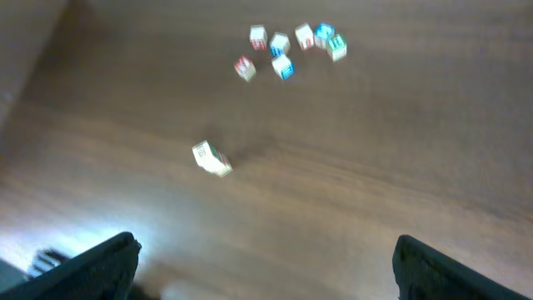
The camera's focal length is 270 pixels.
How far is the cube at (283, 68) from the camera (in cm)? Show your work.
Physical size ≈ 4.6 cm
Endpoints: (278, 57), (288, 77)
Size in the image = √((288 − 278)² + (77 − 57)²) = 22 px
Distance from the camera = focal length × physical size / size in the image = 270 × 4.6 / 22 = 56.5 cm
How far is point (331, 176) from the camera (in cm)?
48.8
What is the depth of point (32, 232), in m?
0.627
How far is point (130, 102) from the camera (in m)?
0.667
